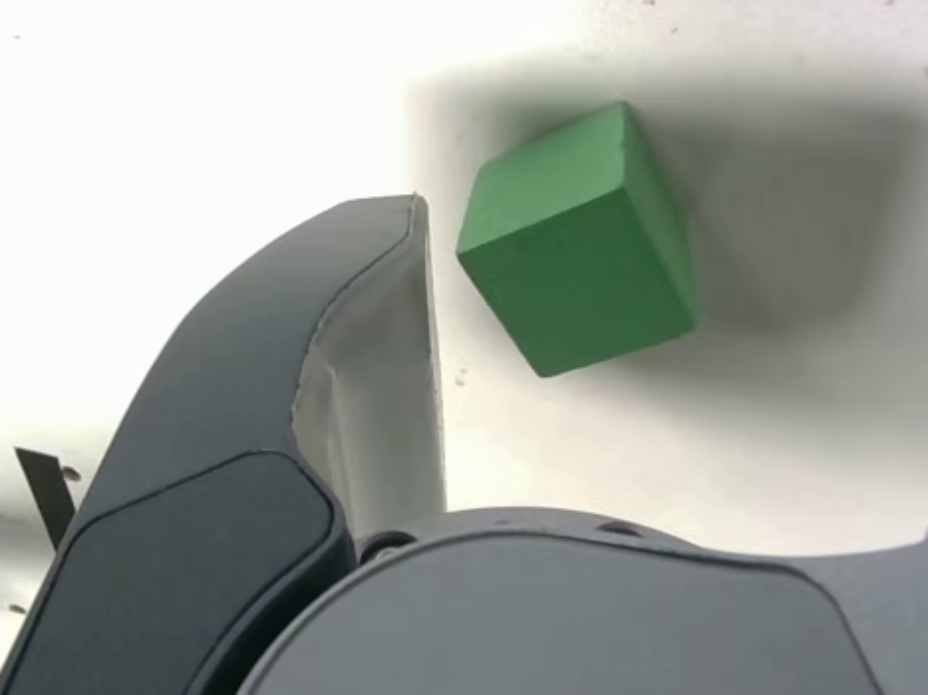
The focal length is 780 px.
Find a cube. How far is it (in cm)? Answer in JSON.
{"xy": [571, 243], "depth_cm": 16.1}
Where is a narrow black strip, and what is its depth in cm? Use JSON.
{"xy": [40, 467], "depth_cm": 32.8}
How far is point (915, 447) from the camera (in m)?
0.224
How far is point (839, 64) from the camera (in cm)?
16.7
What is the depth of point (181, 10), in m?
0.192
